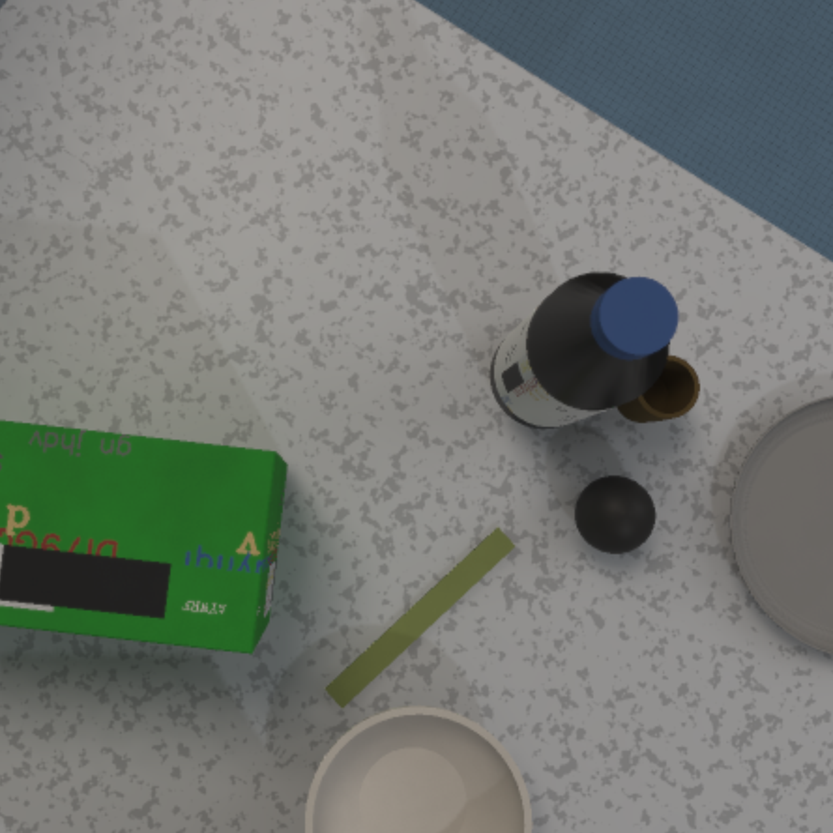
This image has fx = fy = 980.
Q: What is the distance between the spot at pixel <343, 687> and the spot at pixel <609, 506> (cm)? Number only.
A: 17
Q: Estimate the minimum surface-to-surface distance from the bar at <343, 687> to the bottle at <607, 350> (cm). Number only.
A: 6
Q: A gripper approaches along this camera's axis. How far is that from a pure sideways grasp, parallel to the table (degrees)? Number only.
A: 82
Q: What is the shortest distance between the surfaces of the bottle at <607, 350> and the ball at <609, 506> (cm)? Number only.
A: 3
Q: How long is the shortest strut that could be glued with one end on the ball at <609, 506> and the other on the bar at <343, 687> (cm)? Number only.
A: 3
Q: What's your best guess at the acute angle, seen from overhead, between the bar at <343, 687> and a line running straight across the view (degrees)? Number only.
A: 43
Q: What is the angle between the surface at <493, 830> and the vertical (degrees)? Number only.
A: 46
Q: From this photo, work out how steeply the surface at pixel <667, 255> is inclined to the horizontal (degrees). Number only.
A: 0
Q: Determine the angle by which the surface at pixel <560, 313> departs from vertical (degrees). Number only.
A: 26
